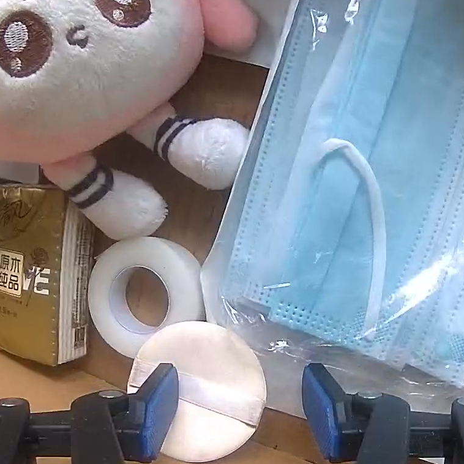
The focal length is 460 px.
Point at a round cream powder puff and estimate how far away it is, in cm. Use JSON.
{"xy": [207, 355], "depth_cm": 16.5}
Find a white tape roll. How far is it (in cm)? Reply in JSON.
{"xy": [146, 286], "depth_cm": 18.2}
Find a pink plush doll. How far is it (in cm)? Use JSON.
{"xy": [60, 50], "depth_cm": 11.6}
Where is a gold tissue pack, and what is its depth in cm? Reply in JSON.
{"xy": [27, 269], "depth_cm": 17.3}
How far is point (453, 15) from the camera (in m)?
0.127
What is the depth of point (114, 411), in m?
0.100
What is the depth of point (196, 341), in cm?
16.5
